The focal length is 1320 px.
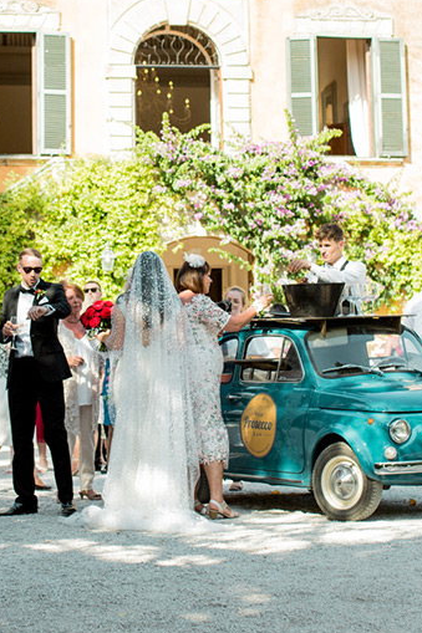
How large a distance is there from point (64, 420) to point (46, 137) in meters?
10.1

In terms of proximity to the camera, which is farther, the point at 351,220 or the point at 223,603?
the point at 351,220

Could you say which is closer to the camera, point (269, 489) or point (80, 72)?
point (269, 489)

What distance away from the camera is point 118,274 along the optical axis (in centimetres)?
1841

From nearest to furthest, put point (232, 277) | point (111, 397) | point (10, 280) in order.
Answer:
point (111, 397) < point (10, 280) < point (232, 277)

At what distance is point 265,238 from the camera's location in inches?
737

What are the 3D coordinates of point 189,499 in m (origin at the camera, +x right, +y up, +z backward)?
(-0.15, -1.25, -9.17)

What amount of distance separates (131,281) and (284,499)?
251cm

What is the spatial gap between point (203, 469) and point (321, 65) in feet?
46.1

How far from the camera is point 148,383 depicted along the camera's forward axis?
9.22 metres

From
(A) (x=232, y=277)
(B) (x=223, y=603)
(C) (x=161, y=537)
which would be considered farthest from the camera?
(A) (x=232, y=277)

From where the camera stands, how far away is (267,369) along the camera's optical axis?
1003 cm

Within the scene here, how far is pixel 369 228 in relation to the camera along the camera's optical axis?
19298mm

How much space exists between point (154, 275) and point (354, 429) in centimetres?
172

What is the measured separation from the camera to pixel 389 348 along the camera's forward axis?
392 inches

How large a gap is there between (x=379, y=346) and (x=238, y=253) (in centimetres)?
1400

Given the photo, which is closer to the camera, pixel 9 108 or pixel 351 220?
pixel 351 220

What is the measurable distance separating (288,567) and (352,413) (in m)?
2.15

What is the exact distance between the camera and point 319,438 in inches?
367

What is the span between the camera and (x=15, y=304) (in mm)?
9623

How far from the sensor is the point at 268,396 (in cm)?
985

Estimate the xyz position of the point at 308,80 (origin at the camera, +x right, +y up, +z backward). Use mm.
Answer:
(1466, 3553, -19660)

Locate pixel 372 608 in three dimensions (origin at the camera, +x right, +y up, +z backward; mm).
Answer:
(724, -1306, -6085)
